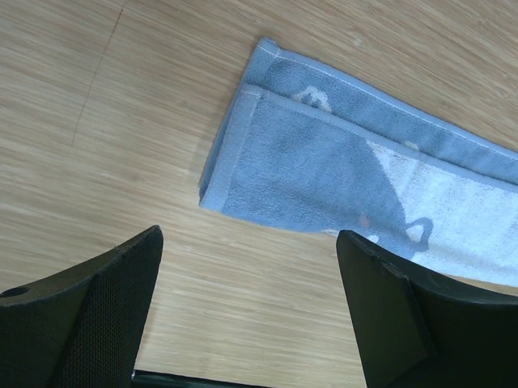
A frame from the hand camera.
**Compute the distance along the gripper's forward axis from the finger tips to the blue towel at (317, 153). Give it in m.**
About 0.11 m.

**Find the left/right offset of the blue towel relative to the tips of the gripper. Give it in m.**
0.05 m right.

